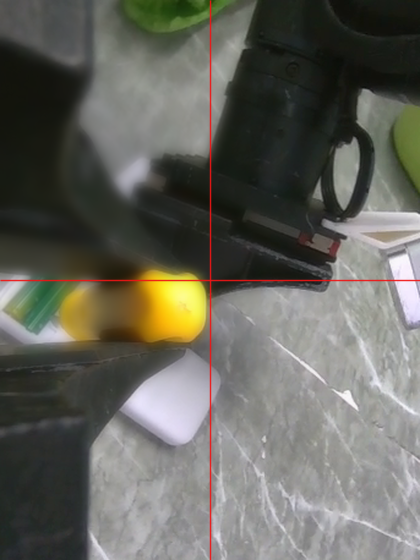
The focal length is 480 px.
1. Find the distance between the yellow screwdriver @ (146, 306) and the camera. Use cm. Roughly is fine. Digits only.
11
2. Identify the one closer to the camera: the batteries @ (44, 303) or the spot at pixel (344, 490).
batteries @ (44, 303)
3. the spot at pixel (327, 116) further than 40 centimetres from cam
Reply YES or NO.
NO
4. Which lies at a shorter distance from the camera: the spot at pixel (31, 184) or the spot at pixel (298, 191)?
spot at pixel (31, 184)
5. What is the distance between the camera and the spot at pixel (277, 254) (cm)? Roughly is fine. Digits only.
22
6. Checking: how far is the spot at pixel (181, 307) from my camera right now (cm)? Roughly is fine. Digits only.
11
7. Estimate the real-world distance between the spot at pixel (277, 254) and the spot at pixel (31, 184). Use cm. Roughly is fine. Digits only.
17
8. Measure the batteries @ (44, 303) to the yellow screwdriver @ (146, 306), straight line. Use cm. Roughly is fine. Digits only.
17
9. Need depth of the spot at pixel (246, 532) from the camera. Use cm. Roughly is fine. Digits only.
29
